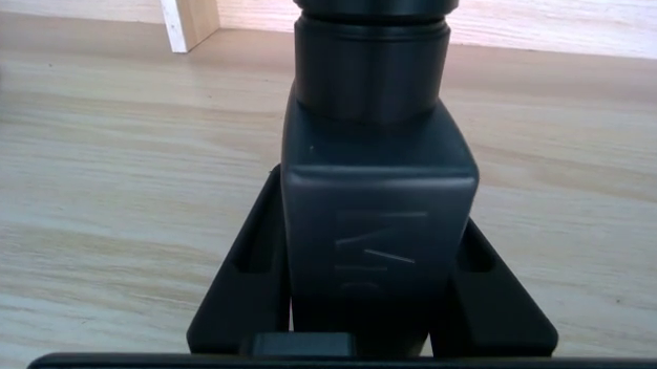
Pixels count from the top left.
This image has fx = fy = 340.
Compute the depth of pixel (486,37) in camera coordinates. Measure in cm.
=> ~41.3 centimeters.
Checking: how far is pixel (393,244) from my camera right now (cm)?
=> ~6.7 centimeters.
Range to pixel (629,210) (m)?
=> ~0.208 meters.
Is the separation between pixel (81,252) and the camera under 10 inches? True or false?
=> True.
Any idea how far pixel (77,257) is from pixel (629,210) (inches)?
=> ~12.2 inches.
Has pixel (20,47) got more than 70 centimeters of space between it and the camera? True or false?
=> False.
